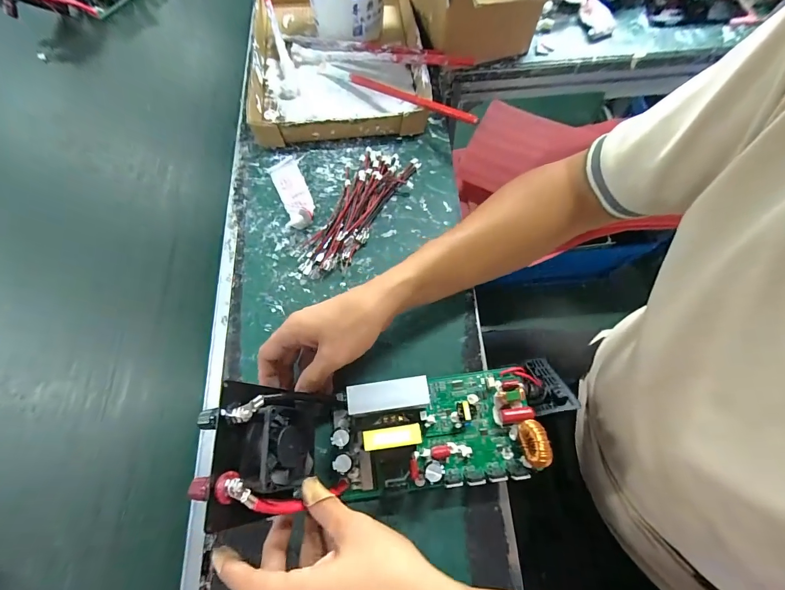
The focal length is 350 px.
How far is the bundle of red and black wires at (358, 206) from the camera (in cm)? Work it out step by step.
Edge pixels: (394, 155), (307, 277)
True size ≈ 18.0 cm
Size in pixels = √((394 - 307)² + (277 - 155)²) = 150 px
Depth = focal length · true size / size in pixels = 350 · 18.0 / 150 = 42.0 cm
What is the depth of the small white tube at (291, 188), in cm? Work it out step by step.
Edge pixels: (282, 159), (307, 227)
True size ≈ 8.8 cm
Size in pixels = √((307 - 282)² + (227 - 159)²) = 72 px
Depth = focal length · true size / size in pixels = 350 · 8.8 / 72 = 42.8 cm
